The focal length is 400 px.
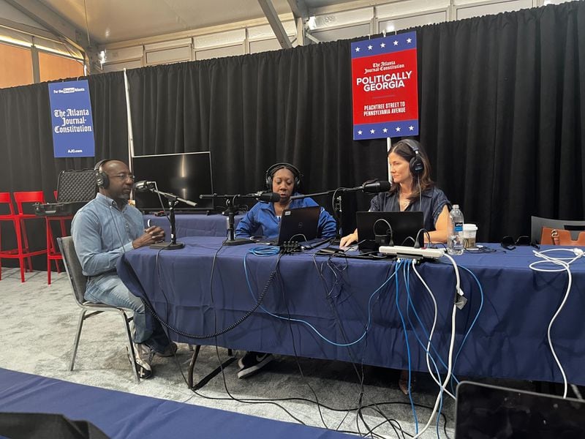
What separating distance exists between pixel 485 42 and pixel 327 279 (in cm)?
276

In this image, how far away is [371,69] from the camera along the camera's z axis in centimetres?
369

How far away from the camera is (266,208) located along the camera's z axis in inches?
107

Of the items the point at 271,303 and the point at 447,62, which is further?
the point at 447,62

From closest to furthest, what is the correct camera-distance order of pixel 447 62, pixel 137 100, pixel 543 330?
1. pixel 543 330
2. pixel 447 62
3. pixel 137 100

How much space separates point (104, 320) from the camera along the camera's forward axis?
329cm

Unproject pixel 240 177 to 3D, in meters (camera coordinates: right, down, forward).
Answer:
(-0.56, -0.46, 4.38)

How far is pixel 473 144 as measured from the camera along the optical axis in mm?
3355

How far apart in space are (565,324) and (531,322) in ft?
0.34

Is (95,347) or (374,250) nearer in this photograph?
(374,250)

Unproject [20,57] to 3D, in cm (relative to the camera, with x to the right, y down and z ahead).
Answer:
(-389, -232, 573)

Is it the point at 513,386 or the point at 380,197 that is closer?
the point at 513,386

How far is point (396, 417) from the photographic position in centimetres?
178

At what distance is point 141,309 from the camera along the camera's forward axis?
2193 mm

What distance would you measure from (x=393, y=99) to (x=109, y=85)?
3497 millimetres

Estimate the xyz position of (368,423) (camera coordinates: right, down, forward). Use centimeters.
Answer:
(33, 89, 174)

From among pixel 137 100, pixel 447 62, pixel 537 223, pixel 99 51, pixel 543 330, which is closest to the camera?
pixel 543 330

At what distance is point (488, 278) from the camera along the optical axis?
147cm

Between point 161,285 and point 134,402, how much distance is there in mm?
1140

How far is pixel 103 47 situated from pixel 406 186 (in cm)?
564

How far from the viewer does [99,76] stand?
4.99 metres

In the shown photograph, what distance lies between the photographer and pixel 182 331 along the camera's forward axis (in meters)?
2.02

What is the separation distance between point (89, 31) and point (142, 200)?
310 cm
